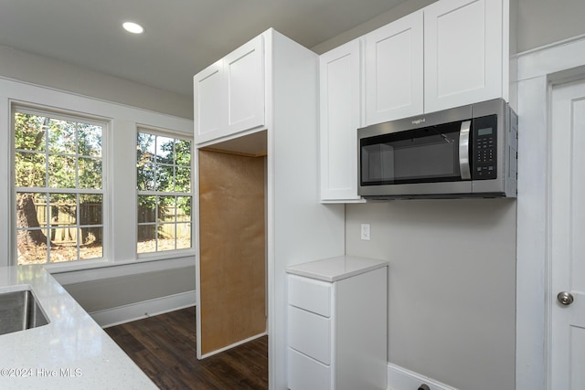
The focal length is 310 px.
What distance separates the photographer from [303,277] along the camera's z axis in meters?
1.94

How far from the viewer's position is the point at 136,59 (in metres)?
3.12

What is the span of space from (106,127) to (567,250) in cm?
417

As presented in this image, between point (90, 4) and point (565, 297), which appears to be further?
point (90, 4)

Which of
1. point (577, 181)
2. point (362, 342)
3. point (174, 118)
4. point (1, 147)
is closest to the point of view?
point (577, 181)

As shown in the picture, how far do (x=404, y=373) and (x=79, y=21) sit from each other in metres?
3.62

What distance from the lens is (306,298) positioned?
6.27 feet

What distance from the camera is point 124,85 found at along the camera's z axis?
3568 mm

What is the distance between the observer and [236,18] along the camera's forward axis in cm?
243

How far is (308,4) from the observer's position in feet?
7.33

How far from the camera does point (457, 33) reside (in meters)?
1.63

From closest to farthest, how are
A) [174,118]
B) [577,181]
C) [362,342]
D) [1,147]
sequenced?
[577,181], [362,342], [1,147], [174,118]

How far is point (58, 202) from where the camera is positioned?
3.21 metres

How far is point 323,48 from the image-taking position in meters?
2.79

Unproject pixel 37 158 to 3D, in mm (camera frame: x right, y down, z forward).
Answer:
(-2555, -367, 3117)

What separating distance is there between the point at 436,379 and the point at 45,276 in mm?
2519

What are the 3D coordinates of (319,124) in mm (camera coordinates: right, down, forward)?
(198, -517, 2281)

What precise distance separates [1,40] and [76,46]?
59 centimetres

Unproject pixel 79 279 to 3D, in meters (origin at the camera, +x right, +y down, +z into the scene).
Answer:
(-2.21, 0.87, 3.22)

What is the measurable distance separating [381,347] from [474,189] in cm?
132

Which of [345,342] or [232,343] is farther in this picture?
[232,343]

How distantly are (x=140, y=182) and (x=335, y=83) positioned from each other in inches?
108

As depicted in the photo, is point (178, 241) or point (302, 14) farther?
point (178, 241)
